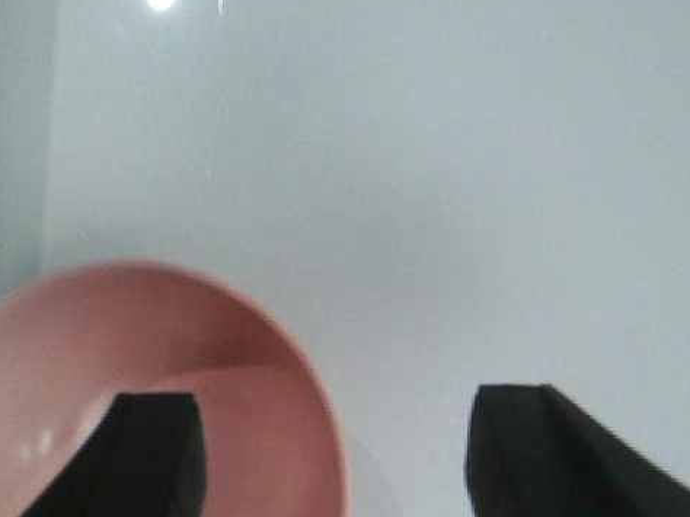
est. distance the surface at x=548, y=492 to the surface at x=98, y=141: 227 mm
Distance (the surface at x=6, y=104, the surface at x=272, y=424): 158 mm
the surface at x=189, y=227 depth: 266 mm
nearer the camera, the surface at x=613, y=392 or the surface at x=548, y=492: The surface at x=548, y=492
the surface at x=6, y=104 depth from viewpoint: 269 mm
